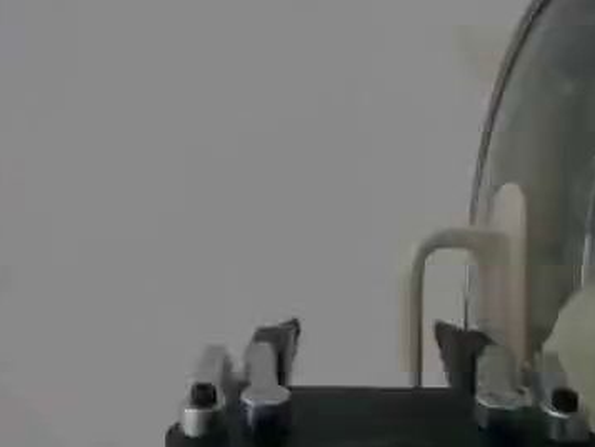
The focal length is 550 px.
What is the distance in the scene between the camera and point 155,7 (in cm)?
60.3

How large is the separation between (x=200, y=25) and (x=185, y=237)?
234 millimetres

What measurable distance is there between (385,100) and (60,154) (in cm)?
33.7

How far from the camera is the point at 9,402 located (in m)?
0.513

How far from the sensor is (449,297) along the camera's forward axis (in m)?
0.540

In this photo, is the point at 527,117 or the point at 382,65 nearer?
the point at 527,117

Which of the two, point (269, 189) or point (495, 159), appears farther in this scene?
point (269, 189)

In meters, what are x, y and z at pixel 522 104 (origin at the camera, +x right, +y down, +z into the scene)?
(0.122, -0.064, 0.285)

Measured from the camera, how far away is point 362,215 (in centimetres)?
55.7

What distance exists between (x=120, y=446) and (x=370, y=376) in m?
0.233

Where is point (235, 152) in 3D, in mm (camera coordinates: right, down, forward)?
(-62, -73, 570)

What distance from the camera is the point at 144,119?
0.576m

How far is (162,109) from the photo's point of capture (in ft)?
1.898

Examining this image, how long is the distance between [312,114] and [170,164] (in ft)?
0.506

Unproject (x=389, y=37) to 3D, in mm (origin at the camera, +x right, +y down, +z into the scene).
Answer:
(102, -206, 594)

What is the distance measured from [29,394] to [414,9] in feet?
1.790

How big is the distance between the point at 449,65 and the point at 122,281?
0.406m

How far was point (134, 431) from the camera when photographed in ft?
1.681

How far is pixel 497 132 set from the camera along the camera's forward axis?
0.315 m

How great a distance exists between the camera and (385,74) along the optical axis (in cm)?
58.6
